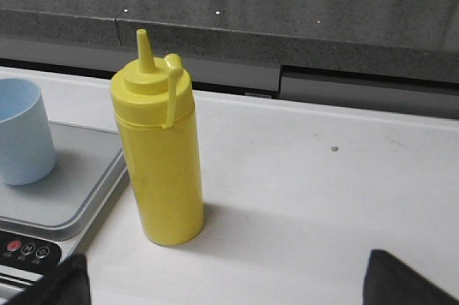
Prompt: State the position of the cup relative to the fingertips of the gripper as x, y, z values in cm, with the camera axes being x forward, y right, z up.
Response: 26.7, -18.4, 5.2

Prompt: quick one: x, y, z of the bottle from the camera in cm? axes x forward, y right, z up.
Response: 29.5, -5.2, 4.9

